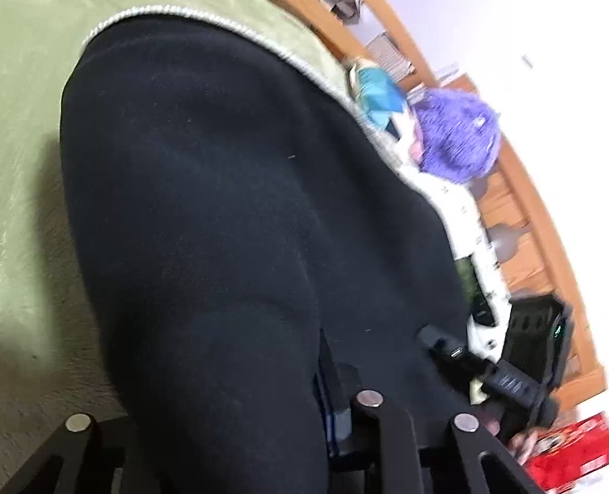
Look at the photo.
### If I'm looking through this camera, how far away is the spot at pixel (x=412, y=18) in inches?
around 53.4 inches

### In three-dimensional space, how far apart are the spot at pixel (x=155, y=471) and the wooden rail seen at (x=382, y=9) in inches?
around 39.9 inches

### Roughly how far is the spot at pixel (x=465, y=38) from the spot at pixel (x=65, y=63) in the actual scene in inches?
around 64.7 inches

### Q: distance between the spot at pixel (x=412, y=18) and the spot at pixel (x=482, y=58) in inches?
around 19.0 inches

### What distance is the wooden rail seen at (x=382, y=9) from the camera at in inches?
around 28.3 inches

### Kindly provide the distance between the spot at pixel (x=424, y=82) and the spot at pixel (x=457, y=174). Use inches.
around 14.3 inches

